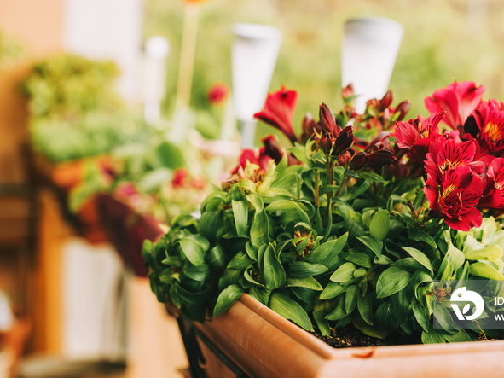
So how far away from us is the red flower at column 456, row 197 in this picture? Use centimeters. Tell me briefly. Maybe 50.9 cm.
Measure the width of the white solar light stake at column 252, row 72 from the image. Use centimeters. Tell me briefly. Something like 5.3 cm.
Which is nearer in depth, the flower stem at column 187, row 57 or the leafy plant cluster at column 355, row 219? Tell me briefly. Should be the leafy plant cluster.
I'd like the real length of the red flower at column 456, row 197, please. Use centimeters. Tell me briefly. 5.8 cm.
